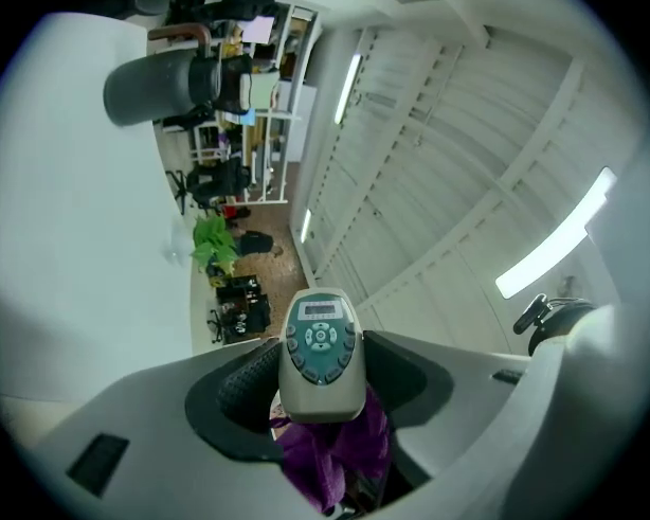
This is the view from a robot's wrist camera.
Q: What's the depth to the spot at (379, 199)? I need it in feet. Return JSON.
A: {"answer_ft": 8.0}
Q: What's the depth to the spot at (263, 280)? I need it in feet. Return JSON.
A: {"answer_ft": 14.7}
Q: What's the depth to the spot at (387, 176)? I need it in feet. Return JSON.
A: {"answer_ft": 7.1}
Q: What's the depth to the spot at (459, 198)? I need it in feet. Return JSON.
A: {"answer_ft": 4.4}
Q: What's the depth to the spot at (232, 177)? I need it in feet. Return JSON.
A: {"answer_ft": 5.2}
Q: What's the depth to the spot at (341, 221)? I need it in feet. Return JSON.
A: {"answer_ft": 11.1}
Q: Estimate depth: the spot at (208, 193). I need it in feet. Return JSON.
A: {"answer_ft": 5.2}
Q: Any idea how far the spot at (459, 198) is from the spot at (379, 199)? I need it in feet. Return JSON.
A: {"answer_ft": 4.2}
